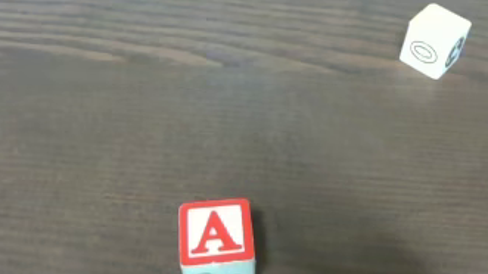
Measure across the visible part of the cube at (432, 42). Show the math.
True size ≈ 4.1 cm
Opposite edges: (418, 69), (449, 11)
Size in pixels = √((449 - 418)² + (69 - 11)²) = 66 px
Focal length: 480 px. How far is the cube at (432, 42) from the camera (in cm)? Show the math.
Distance = focal length · true size / size in pixels = 480 · 4.1 / 66 = 29.8 cm
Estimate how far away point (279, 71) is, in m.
0.30
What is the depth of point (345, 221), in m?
0.24
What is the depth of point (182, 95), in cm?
28.4
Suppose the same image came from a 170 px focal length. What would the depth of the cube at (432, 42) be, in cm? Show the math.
Distance = focal length · true size / size in pixels = 170 · 4.1 / 66 = 10.6 cm
